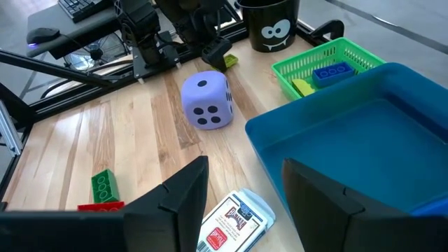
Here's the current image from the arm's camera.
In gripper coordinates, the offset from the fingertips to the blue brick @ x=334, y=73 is 19 cm to the right, 0 cm up and 33 cm forward.
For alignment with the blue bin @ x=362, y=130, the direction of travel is right.
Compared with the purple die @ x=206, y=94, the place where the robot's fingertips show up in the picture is lower.
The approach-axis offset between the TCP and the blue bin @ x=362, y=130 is 23 cm.
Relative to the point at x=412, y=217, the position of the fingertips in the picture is higher.
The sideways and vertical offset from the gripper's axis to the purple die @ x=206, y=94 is 4 cm to the left and 3 cm down.
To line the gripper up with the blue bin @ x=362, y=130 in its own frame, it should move 20 cm to the right and 7 cm down.
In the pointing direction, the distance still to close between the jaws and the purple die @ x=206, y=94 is 27 cm.
